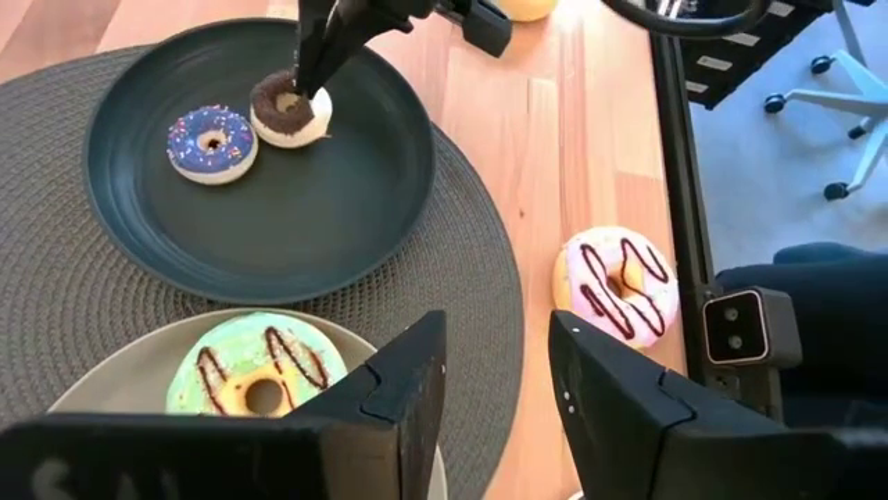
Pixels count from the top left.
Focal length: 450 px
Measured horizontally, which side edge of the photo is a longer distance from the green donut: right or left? Right.
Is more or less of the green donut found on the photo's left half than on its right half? More.
